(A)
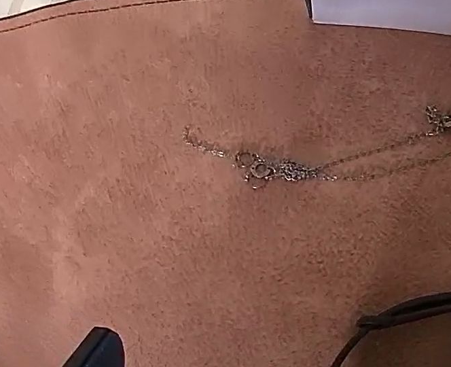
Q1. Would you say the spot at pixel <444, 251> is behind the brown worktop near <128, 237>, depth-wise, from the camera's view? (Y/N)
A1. N

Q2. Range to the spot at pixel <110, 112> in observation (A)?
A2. around 195 mm

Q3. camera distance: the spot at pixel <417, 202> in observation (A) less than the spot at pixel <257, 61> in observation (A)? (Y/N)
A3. Y

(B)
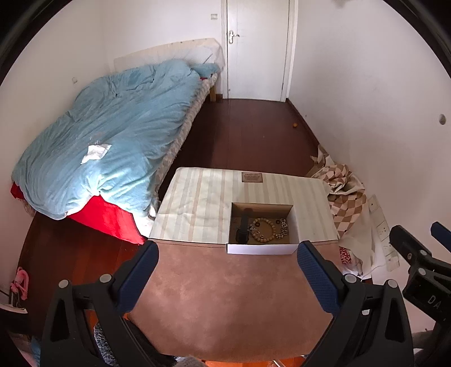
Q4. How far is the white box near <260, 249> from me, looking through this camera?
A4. around 400 mm

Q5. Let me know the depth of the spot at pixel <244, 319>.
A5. around 324 mm

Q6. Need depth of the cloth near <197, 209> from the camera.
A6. around 530 mm

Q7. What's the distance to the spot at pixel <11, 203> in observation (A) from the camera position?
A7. around 199 mm

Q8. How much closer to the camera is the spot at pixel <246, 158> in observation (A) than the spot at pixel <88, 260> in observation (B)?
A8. 615 mm

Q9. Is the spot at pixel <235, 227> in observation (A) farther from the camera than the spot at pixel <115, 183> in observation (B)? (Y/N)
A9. N

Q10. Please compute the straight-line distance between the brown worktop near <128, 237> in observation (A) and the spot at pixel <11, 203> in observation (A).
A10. around 75 mm

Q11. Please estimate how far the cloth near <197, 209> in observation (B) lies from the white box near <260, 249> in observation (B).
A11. around 233 mm

